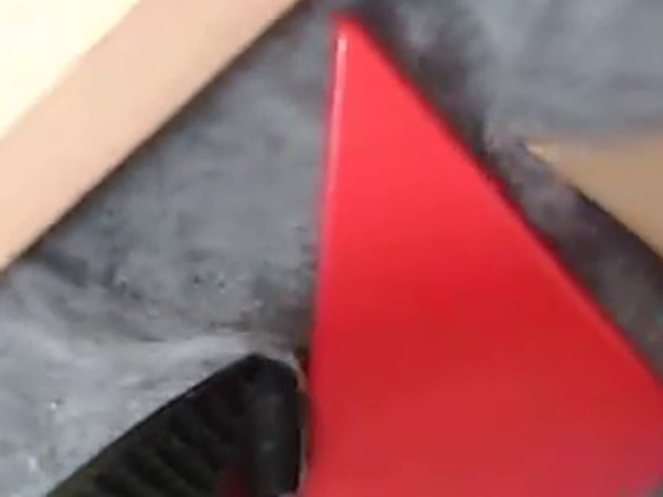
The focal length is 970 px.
- the red triangle at <450, 372> distance to camera: 0.11 m.
- point <489, 457> depth from viewpoint: 0.11 m.
- distance from point <158, 237> to point <489, 457>: 0.05 m.
- lens-to-point <137, 62> distance: 0.10 m.
- point <597, 346> camera depth: 0.11 m.
